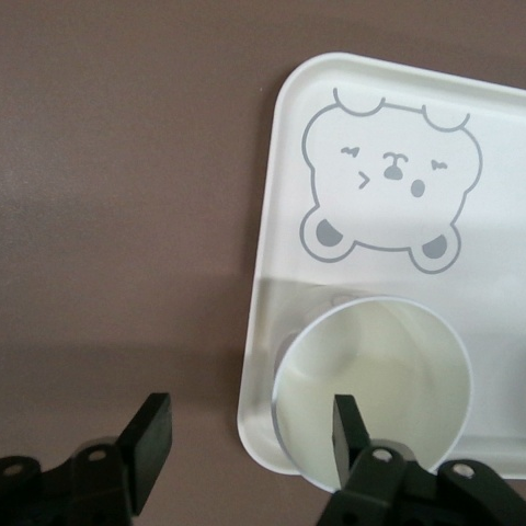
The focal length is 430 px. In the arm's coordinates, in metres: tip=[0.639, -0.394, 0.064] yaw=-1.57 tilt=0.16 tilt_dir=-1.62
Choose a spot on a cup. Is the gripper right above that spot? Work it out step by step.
Cup: pixel (387, 351)
Spot straight below the gripper: (240, 376)
Gap right in the image ≈ 0.075 m
Gap up in the image ≈ 0.013 m
Image right, in the arm's axes = (cos(yaw), sin(yaw)) = (cos(-1.57), sin(-1.57)) = (0.001, -1.000)
Image up, in the arm's axes = (-sin(yaw), cos(yaw)) = (1.000, 0.001)
Move = gap right · image right + gap up · image up = 0.075 · (0.001, -1.000) + 0.013 · (1.000, 0.001) = (0.013, -0.075) m
Target = tip + move = (0.639, -0.394) + (0.013, -0.075) = (0.652, -0.469) m
Distance to move = √(0.013² + (-0.075)²) = 0.076 m
Lined up (within 0.02 m)? 0.076 ≥ 0.02, so no
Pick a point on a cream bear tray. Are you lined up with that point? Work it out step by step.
Cream bear tray: pixel (467, 197)
Spot straight below the gripper: (240, 376)
Gap right in the image ≈ 0.130 m
Gap up in the image ≈ 0.092 m
Image right, in the arm's axes = (cos(yaw), sin(yaw)) = (cos(-1.57), sin(-1.57)) = (0.001, -1.000)
Image up, in the arm's axes = (-sin(yaw), cos(yaw)) = (1.000, 0.001)
Move = gap right · image right + gap up · image up = 0.130 · (0.001, -1.000) + 0.092 · (1.000, 0.001) = (0.092, -0.130) m
Target = tip + move = (0.639, -0.394) + (0.092, -0.130) = (0.731, -0.524) m
Distance to move = √(0.092² + (-0.130)²) = 0.159 m
Lined up (within 0.02 m)? 0.159 ≥ 0.02, so no
